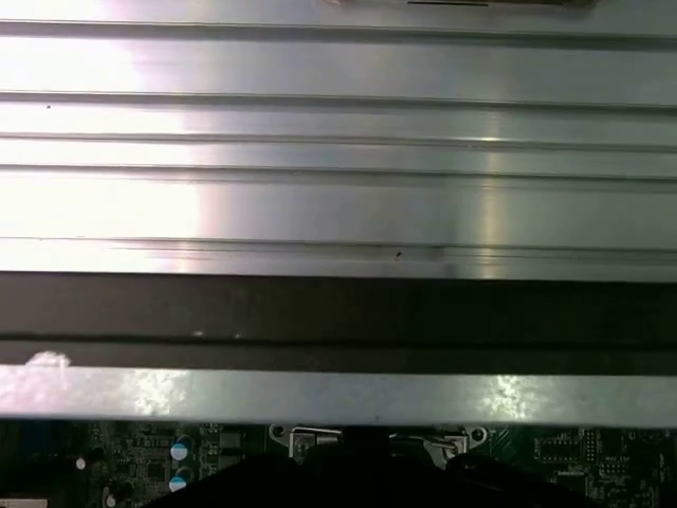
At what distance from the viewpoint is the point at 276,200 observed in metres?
0.220

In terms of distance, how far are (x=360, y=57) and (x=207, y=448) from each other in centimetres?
21.2

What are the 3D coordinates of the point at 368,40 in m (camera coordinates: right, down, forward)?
(0.017, -0.117, 0.222)

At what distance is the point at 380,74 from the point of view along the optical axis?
8.73 inches

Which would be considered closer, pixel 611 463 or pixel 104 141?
pixel 611 463

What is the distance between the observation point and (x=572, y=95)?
21.7 cm

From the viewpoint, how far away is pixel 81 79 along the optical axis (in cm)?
22.0

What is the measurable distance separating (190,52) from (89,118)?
6.5 cm

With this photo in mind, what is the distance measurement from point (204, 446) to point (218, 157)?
14.5 cm

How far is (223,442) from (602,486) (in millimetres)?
183

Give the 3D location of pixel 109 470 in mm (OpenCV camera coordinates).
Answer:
(-109, 101, 199)

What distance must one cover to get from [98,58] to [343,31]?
13.1 centimetres

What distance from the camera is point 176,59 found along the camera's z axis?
0.221 meters

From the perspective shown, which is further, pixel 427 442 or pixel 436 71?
pixel 436 71

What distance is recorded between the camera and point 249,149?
0.222 m

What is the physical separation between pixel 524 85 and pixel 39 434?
0.968ft

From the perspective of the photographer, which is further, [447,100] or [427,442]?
[447,100]

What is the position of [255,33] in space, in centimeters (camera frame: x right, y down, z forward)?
(-4.4, -12.1, 22.2)

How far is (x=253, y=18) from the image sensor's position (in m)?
0.222

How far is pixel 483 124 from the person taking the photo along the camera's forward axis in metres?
0.222

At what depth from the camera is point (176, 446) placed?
0.191 meters
